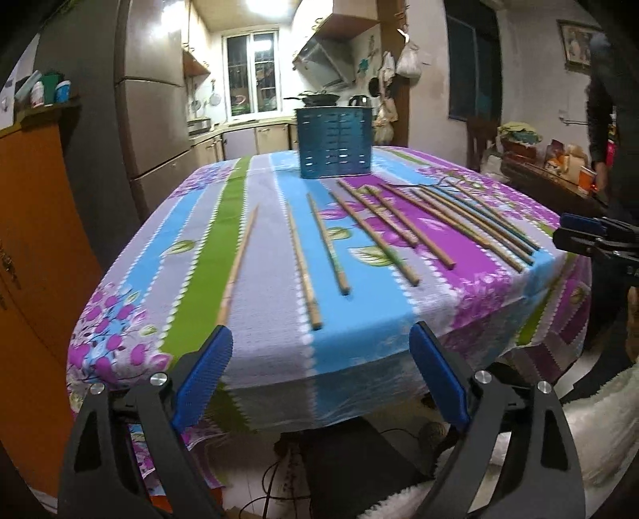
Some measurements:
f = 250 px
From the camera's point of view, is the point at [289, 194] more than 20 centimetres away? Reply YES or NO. YES.
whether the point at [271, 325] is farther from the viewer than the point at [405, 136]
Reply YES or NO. NO.
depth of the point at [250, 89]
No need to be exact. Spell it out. Two hundred sixty-eight centimetres.
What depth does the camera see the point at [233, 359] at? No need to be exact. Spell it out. Fourteen centimetres.
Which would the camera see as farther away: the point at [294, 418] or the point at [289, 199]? The point at [289, 199].
